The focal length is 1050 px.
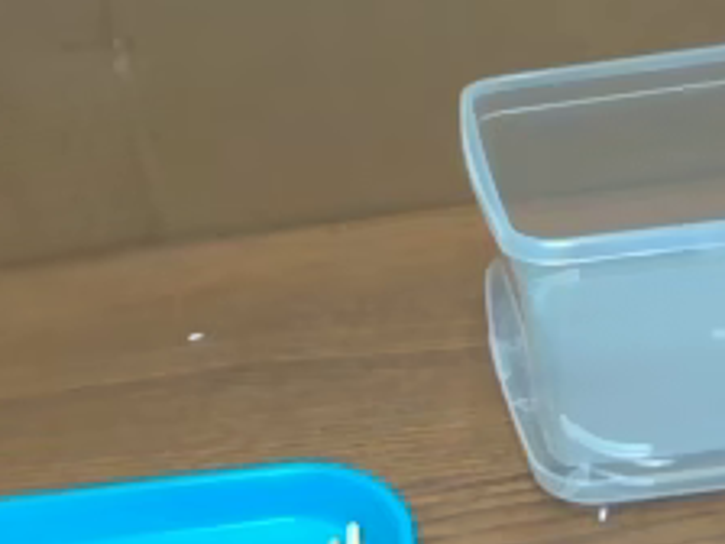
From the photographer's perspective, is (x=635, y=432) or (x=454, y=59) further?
(x=454, y=59)

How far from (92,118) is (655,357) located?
0.381m

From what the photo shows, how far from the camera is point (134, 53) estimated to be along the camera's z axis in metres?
0.593

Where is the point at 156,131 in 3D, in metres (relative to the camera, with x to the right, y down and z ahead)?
(-0.120, -0.083, 0.615)

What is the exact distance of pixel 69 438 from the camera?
1.547 feet

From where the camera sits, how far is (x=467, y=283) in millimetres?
545

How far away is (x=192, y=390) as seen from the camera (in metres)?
0.493

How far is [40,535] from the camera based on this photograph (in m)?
0.405

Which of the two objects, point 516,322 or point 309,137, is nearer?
point 516,322

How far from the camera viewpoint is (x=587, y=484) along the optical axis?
1.245 ft

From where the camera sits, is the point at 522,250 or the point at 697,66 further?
the point at 697,66

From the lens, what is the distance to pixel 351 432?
44.4 centimetres

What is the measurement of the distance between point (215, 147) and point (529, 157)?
21.1 centimetres

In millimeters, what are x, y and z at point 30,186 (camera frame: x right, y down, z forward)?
(-200, -52, 634)

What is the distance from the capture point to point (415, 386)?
1.533ft

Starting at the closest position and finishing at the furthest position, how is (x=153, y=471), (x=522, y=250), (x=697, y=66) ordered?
(x=522, y=250) → (x=153, y=471) → (x=697, y=66)

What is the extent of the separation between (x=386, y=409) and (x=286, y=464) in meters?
0.068

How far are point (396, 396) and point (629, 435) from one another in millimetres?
117

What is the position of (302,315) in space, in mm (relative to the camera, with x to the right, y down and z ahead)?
(-31, 22, 542)

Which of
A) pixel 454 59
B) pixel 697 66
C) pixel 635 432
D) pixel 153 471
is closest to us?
pixel 635 432

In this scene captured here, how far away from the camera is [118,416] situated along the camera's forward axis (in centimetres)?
48.2

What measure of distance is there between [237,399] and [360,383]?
0.185 feet

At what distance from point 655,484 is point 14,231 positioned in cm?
43.2
